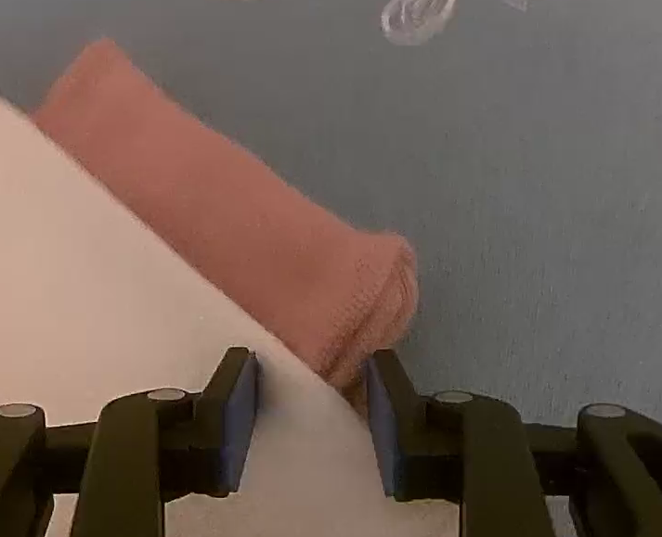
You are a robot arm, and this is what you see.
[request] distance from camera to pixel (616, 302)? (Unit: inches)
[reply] Roughly 8.5 in
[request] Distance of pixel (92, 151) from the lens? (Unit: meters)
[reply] Roughly 0.218 m
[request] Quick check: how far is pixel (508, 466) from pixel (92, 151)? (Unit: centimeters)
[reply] Roughly 18.2 cm
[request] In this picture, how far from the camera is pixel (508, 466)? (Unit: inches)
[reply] Roughly 3.1 in
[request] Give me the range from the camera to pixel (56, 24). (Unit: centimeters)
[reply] Roughly 32.7 cm
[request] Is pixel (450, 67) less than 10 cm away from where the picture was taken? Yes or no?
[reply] No
